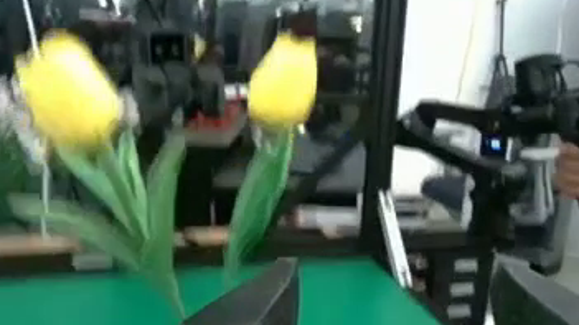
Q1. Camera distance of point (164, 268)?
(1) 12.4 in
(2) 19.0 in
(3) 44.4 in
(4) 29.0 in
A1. (1) 12.4 in

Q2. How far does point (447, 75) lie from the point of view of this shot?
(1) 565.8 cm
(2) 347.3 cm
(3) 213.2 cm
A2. (2) 347.3 cm

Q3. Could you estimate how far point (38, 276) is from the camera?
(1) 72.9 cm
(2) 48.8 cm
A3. (1) 72.9 cm

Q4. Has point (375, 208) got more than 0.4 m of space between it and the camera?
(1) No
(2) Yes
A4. (2) Yes

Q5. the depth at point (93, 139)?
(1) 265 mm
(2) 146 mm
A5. (1) 265 mm

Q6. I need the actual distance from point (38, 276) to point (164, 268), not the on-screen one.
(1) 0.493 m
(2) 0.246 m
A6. (1) 0.493 m

